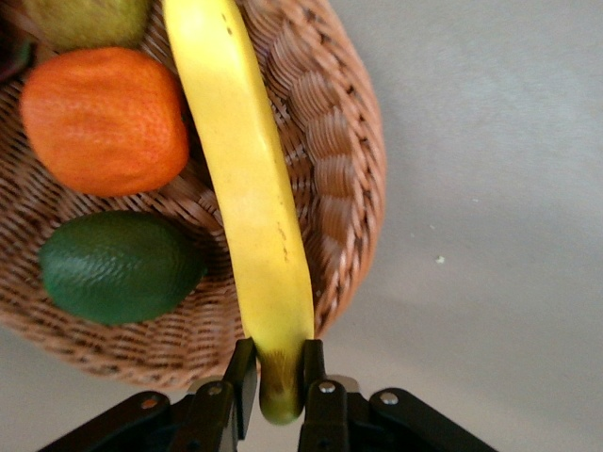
**Depth of the point at 496,325 from the viewer (cm)?**
The distance between the lens and the point at 496,325 is 26.8 cm.

**How far into the scene is the point at 73,78, counting from the camera (cm)?**
Along the camera's viewing axis, the point at 73,78 is 15.5 cm out.

**Which of these is closer to the viewer: the point at 63,214 or the point at 156,16?**
From the camera's viewpoint, the closer of the point at 63,214 and the point at 156,16 is the point at 156,16.

**What is the distance between the camera and the point at 278,213 (cm)?**
The point at 278,213 lies at roughly 15.7 cm from the camera.

**Between the point at 529,119 and the point at 133,56, what's closest to the camera?**
Comparing the point at 529,119 and the point at 133,56, the smaller distance from the camera belongs to the point at 133,56.

**Tell me the distance between the point at 278,213 and the point at 73,78. Report lengths in cm.**
Measured in 3D, the distance from the point at 278,213 to the point at 73,78 is 10.5 cm.

